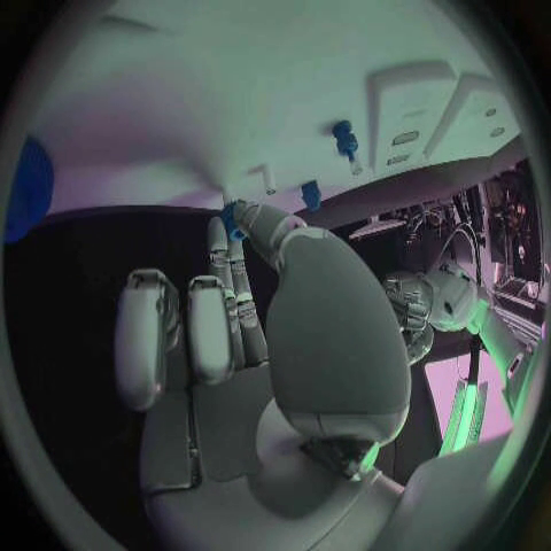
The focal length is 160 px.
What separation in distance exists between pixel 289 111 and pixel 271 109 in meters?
0.010

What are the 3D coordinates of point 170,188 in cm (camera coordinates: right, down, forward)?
(-7.6, -5.3, 9.6)

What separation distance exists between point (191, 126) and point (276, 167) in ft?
0.246

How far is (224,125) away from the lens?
63 millimetres

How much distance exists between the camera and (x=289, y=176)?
0.443ft

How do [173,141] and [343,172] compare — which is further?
[343,172]

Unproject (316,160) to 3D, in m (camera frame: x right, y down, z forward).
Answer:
(0.039, -0.079, 0.116)

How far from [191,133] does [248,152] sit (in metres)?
0.040

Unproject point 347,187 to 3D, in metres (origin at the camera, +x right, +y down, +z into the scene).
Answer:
(0.106, -0.098, 0.188)

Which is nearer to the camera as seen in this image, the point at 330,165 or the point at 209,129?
the point at 209,129

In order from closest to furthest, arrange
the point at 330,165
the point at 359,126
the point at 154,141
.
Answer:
1. the point at 154,141
2. the point at 359,126
3. the point at 330,165

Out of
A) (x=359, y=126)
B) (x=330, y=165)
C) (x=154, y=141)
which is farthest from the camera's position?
(x=330, y=165)

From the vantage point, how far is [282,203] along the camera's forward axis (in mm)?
206

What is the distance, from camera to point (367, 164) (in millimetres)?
127

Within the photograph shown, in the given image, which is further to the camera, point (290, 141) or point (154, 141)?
point (290, 141)

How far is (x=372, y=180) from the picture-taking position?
0.171 meters

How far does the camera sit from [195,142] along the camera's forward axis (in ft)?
0.220

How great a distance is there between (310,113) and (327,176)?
0.092 m

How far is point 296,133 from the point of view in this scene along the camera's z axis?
82 millimetres

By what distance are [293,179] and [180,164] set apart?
4.12 inches

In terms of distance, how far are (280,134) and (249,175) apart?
0.044 metres

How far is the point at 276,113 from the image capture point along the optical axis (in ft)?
0.209

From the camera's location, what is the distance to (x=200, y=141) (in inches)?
2.67
